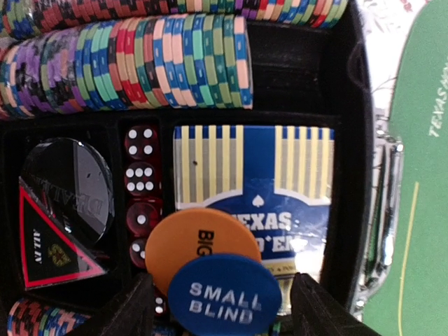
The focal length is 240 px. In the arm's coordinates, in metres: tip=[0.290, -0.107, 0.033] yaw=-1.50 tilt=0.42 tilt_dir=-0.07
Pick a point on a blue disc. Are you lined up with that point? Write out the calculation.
Blue disc: pixel (224, 298)
Where the gripper would land: (223, 285)
Error right in the image ≈ 0.000 m
Error up in the image ≈ -0.002 m
Image right, in the arm's axes = (cos(yaw), sin(yaw)) = (cos(-1.50), sin(-1.50)) = (0.071, -0.997)
Image up, in the arm's axes = (-sin(yaw), cos(yaw)) = (0.997, 0.071)
Move = error right * image right + error up * image up = 0.000 * (0.071, -0.997) + (-0.002) * (0.997, 0.071) = (-0.002, 0.000) m
Goal = tip + move = (0.290, -0.107) + (-0.002, 0.000) = (0.288, -0.107) m
Length of the move = sqrt((-0.002)^2 + 0.000^2) = 0.002 m
Lined up (within 0.02 m)? 0.002 < 0.02, so yes
